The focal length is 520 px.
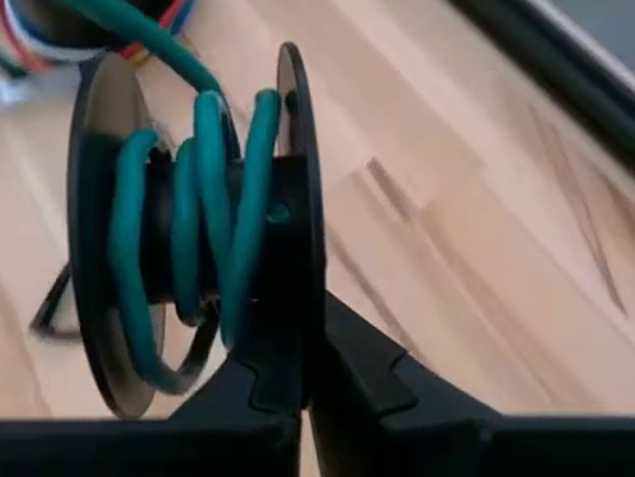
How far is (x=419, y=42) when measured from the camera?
1.029 feet

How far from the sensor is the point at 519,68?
0.31 m

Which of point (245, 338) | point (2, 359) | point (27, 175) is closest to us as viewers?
point (245, 338)

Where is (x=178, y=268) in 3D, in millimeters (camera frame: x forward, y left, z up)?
(100, 28, -6)

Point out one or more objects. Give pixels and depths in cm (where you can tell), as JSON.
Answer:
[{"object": "teal cord", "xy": [215, 181]}, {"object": "spool", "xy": [159, 231], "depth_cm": 10.1}]

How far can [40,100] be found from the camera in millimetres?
306

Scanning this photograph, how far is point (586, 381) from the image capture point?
0.25 meters

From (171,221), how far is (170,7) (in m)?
0.26

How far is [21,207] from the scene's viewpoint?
282 mm

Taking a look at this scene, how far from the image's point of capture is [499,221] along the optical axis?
27.7 cm

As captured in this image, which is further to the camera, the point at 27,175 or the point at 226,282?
the point at 27,175

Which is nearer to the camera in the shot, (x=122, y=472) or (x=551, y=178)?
(x=122, y=472)

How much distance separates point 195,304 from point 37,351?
0.20 meters

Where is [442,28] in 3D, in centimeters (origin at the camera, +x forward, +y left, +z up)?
(31.6, -7.2, 12.5)

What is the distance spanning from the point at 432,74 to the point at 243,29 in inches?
4.66

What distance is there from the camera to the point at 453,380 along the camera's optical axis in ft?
0.83

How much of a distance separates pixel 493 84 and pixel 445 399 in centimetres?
27.3

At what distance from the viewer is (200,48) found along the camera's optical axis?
1.037 ft
